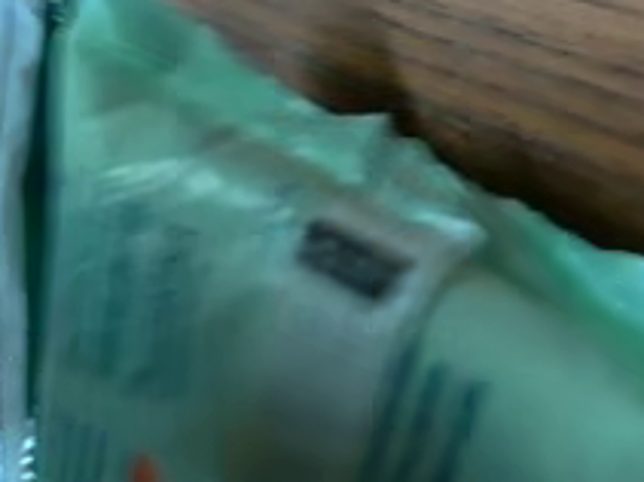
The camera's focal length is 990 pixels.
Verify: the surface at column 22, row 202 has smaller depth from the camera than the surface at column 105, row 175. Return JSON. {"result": false}
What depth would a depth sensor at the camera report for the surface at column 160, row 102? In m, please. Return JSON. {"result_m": 0.108}
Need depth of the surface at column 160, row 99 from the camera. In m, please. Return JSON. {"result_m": 0.109}
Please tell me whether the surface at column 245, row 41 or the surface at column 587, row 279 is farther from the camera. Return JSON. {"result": "surface at column 245, row 41"}
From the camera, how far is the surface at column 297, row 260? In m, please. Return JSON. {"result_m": 0.097}
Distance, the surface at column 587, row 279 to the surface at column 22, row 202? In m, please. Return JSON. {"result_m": 0.087}
